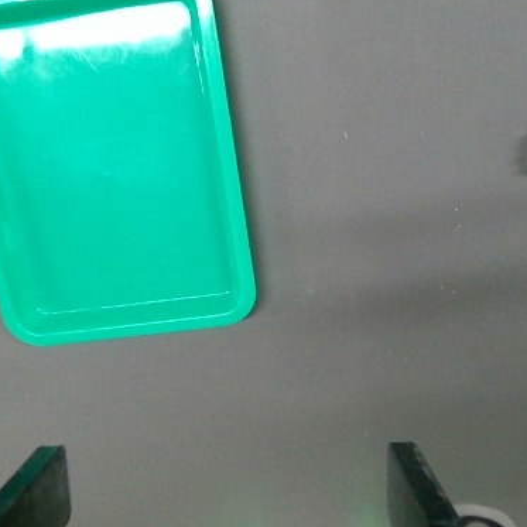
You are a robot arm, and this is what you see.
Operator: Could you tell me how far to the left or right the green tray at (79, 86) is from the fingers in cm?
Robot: Left by 16.3 cm.
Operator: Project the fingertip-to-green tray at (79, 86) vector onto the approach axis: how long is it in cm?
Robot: 36.6 cm.
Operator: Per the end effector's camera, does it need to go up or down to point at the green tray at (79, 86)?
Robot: Up.
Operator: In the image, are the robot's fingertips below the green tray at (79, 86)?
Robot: Yes.
